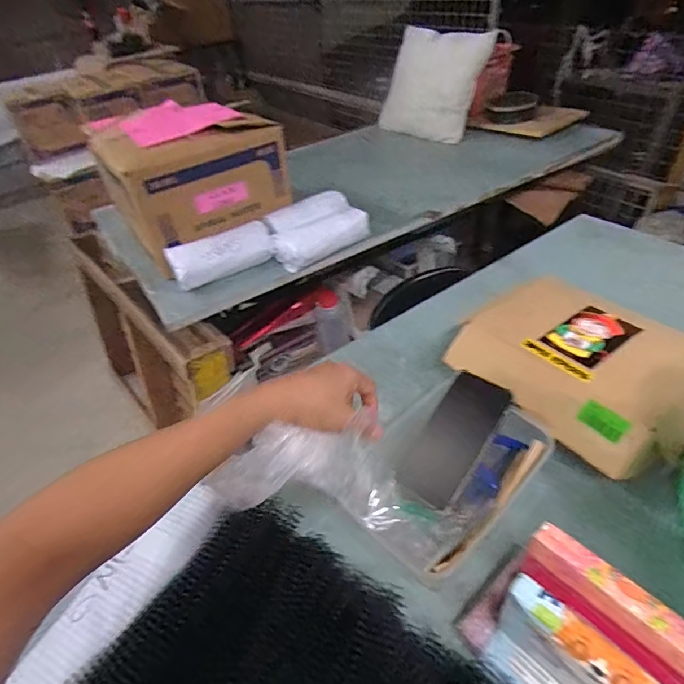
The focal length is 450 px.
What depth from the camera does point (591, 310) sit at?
0.656 metres

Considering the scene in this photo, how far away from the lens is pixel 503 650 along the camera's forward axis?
0.401 metres

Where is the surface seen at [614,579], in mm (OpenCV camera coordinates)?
(215, 188, 354)

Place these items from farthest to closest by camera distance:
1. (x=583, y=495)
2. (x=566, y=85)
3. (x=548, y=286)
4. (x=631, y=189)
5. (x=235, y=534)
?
(x=566, y=85) > (x=631, y=189) > (x=548, y=286) > (x=583, y=495) > (x=235, y=534)

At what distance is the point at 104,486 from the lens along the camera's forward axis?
1.031 ft

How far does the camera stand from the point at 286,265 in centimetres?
122.7

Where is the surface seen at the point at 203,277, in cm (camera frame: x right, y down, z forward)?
(-38.2, -17.8, 123.3)

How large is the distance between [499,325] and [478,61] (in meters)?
1.816

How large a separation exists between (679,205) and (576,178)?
411 mm

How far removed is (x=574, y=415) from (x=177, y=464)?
447 millimetres

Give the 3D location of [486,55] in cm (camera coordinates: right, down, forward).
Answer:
(62.2, -123.5, 192.9)

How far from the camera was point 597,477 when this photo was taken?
52.4 centimetres

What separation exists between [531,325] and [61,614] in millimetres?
642

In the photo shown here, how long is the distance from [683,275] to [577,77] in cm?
164.2

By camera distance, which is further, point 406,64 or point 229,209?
point 406,64

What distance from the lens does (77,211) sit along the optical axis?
7.575 ft

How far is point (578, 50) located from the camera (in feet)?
6.710

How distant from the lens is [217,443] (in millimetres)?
359

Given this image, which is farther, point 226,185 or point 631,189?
point 631,189

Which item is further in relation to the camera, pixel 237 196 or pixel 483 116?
pixel 483 116

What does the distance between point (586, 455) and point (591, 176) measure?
75.05 inches

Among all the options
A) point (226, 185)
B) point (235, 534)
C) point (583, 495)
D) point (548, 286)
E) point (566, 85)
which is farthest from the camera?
point (566, 85)

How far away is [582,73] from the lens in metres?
2.047
